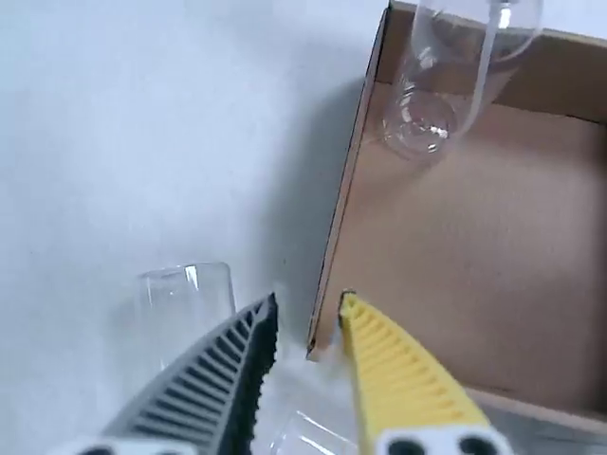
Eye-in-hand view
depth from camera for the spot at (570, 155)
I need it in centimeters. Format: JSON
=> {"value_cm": 21.9}
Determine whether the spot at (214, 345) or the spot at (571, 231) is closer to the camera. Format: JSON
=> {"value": "spot at (214, 345)"}
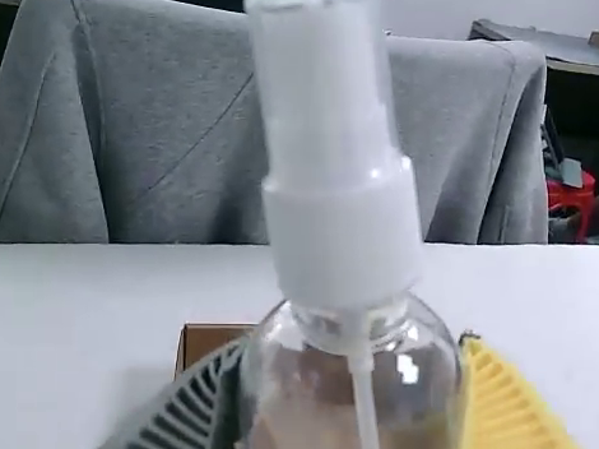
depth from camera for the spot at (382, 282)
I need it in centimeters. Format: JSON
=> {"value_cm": 9.1}
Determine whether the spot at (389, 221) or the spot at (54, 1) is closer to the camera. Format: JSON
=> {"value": "spot at (389, 221)"}
